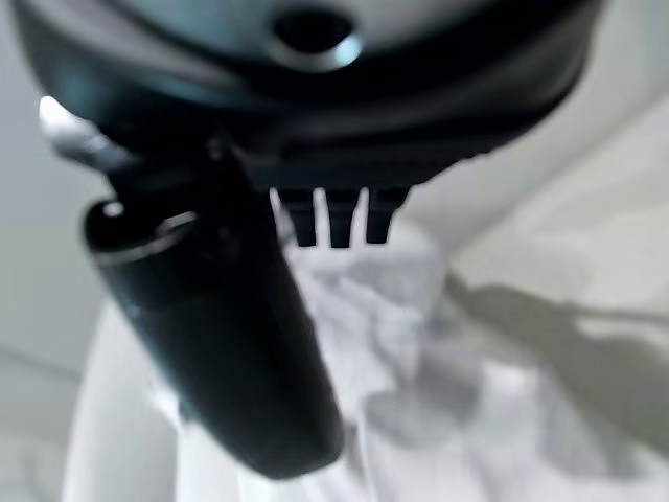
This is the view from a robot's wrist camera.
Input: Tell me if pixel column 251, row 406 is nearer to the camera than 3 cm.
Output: no
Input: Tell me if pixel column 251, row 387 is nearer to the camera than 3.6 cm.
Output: no
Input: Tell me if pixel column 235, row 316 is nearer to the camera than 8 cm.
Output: yes
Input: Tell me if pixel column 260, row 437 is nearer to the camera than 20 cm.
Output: yes
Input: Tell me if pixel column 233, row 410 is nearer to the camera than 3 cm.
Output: no
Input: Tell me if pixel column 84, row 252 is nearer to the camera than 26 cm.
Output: no
